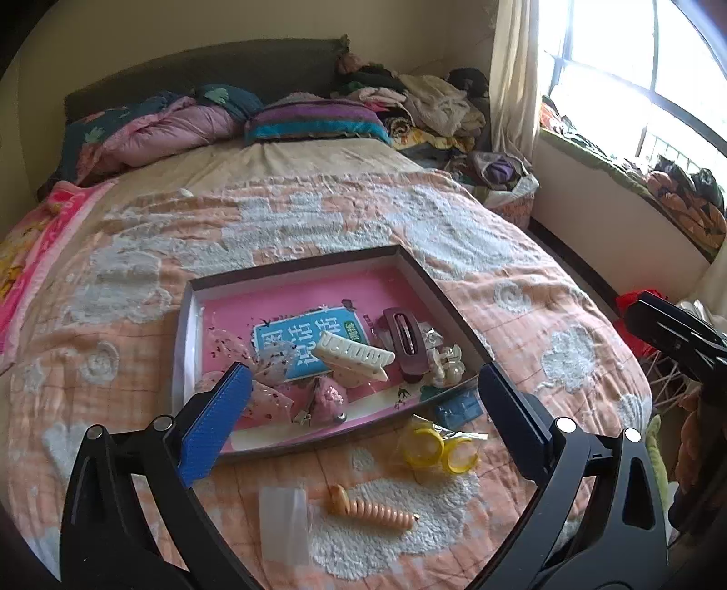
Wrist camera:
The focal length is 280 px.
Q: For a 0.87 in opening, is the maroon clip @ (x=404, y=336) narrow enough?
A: No
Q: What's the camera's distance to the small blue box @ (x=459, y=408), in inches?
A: 9 in
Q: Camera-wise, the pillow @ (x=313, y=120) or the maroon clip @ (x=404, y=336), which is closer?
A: The maroon clip
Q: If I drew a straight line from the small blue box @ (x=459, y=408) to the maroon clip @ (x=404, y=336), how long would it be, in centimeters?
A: 9 cm
